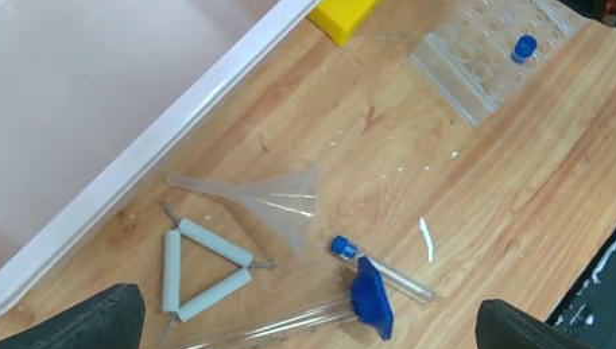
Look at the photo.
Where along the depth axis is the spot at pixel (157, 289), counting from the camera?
approximately 387 mm

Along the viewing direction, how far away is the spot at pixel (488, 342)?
approximately 135 mm

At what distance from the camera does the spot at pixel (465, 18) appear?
approximately 486 mm

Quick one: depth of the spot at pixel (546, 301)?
approximately 438 mm

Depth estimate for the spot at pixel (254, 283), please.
approximately 401 mm

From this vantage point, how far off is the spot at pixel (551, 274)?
approximately 445 mm

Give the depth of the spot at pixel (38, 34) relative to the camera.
approximately 413 mm

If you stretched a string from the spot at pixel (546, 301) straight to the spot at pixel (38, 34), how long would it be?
approximately 419 mm

